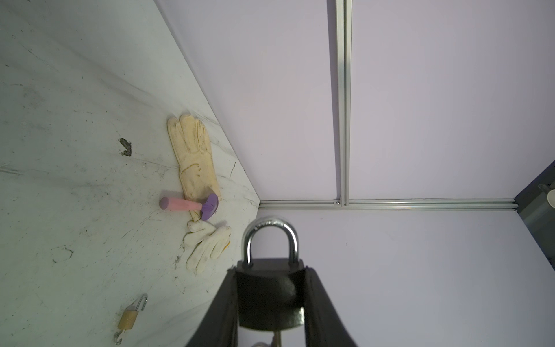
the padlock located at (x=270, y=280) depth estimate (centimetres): 8.9
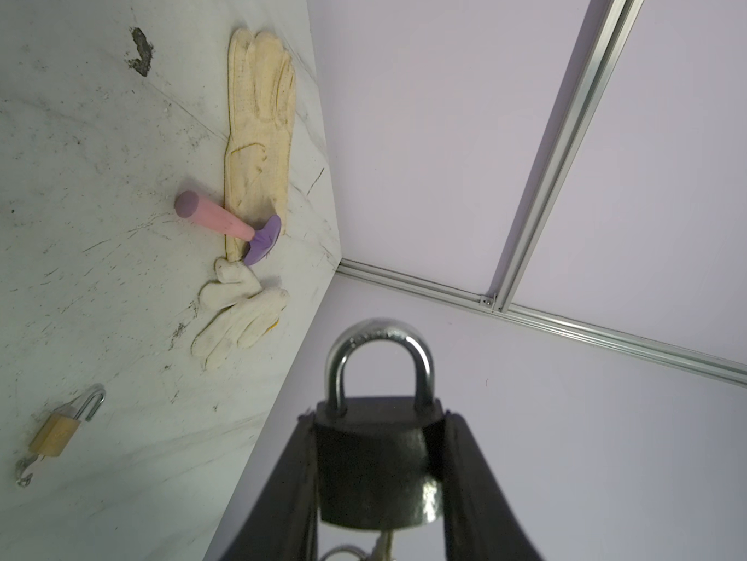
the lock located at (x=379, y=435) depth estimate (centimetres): 8.9
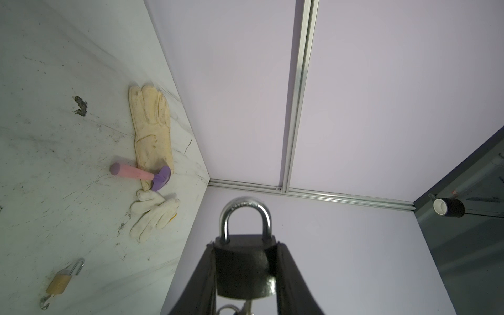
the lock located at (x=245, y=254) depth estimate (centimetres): 8.8
